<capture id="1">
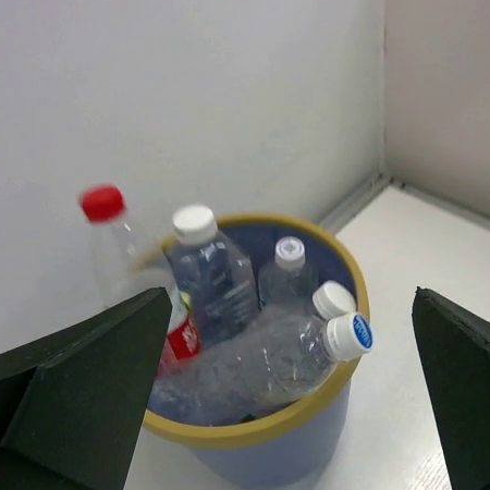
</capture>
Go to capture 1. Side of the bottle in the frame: left.
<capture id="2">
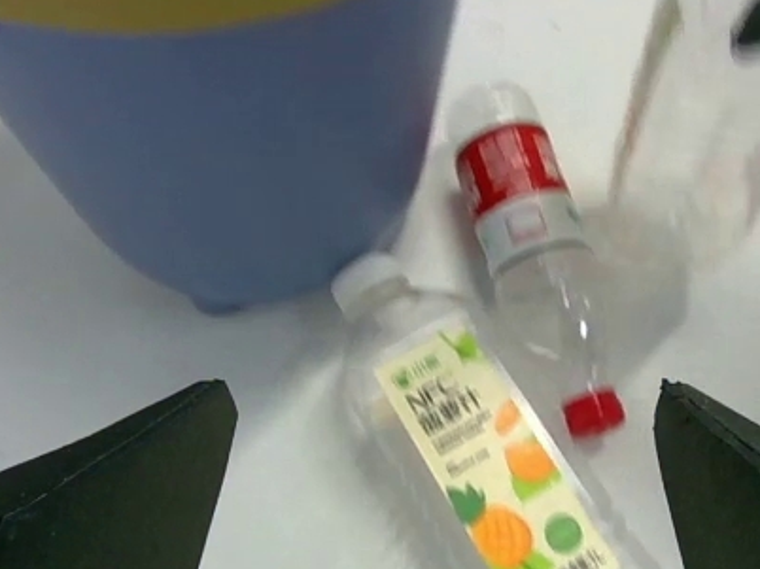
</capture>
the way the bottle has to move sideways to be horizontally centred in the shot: left.
